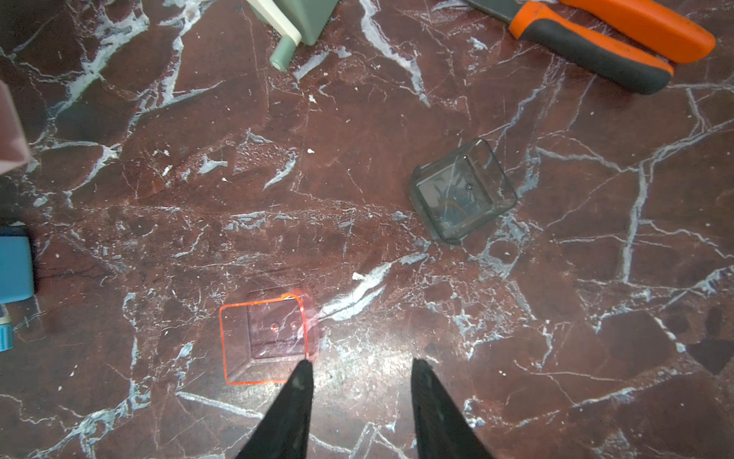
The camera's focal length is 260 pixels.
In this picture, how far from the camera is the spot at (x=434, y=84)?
8.1 inches

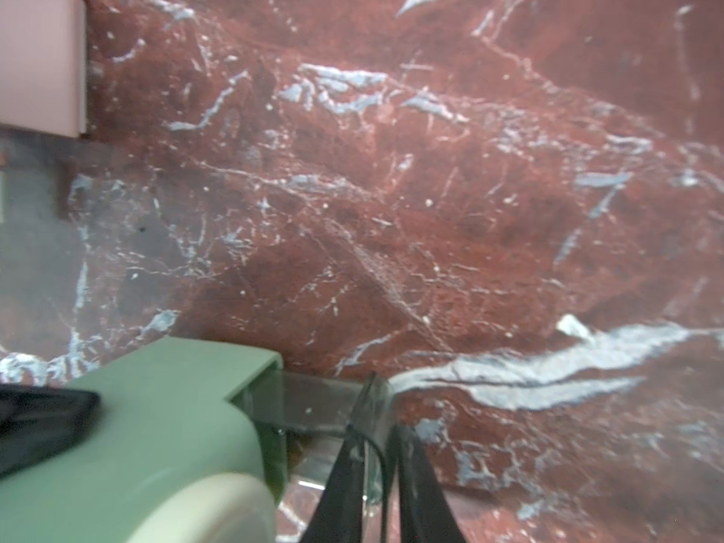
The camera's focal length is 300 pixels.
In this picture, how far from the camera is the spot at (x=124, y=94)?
4.8 inches

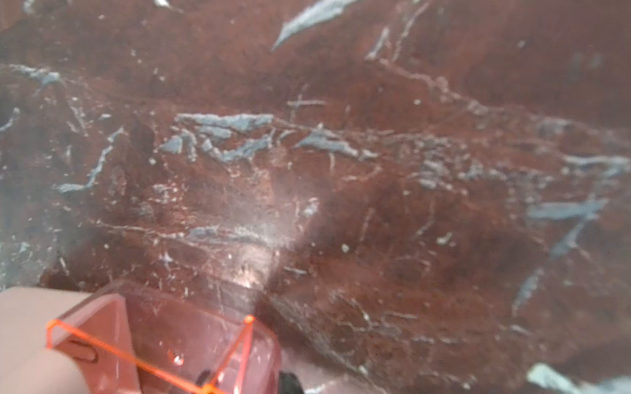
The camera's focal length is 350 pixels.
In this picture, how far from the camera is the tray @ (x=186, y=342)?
4.4 inches

